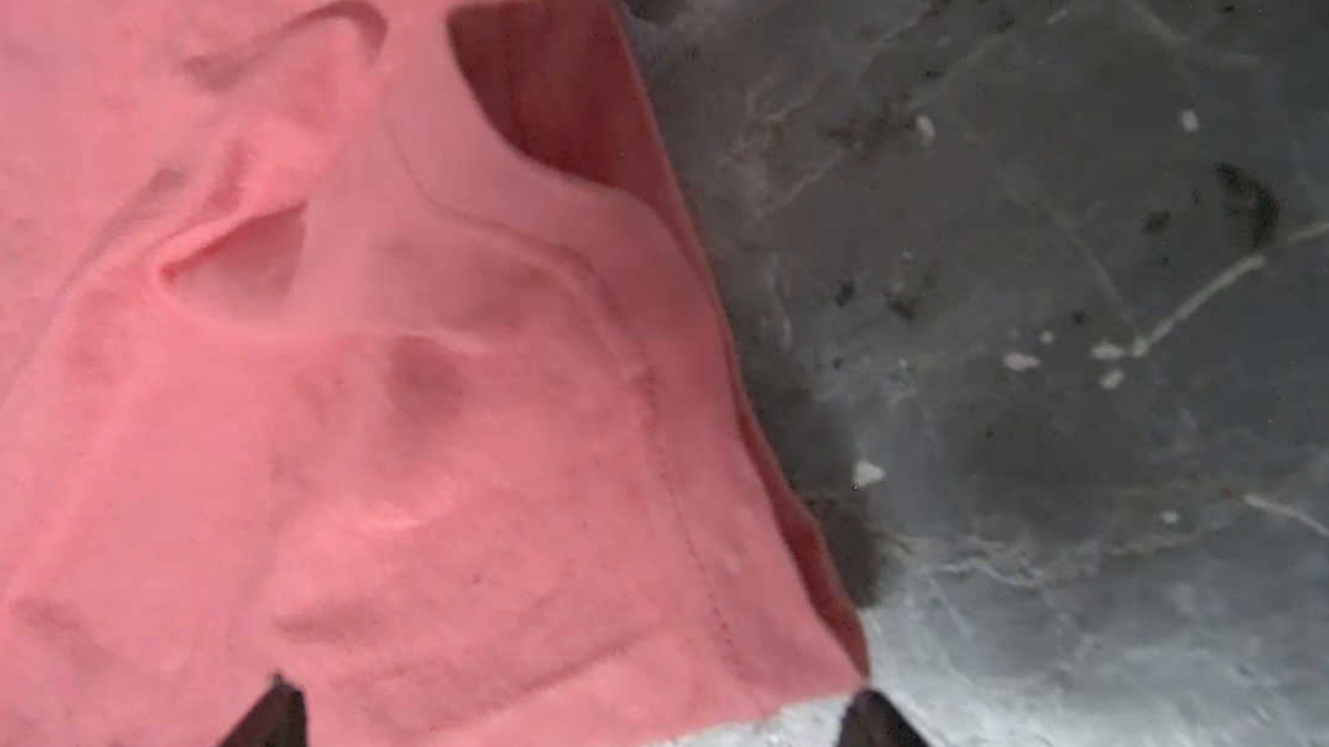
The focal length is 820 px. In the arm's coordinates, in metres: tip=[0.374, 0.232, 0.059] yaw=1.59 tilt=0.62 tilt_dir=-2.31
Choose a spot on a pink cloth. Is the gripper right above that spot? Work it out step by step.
Pink cloth: at (169, 345)
Spot straight below the gripper: (683, 583)
Error right in the picture: about -0.120 m
Error up in the picture: about 0.026 m
Picture right, in the arm's axes = (cos(yaw), sin(yaw)) = (cos(1.59), sin(1.59)) = (-0.019, 1.000)
Picture up, in the arm's axes = (-sin(yaw), cos(yaw)) = (-1.000, -0.019)
Move = error right * picture right + error up * picture up = -0.120 * (-0.019, 1.000) + 0.026 * (-1.000, -0.019) = (-0.024, -0.120) m
New position = tip + move = (0.374, 0.232) + (-0.024, -0.120) = (0.350, 0.112) m
Distance to move = sqrt((-0.024)^2 + (-0.120)^2) = 0.122 m
Lined up (within 0.02 m)? 0.122 >= 0.02, so no
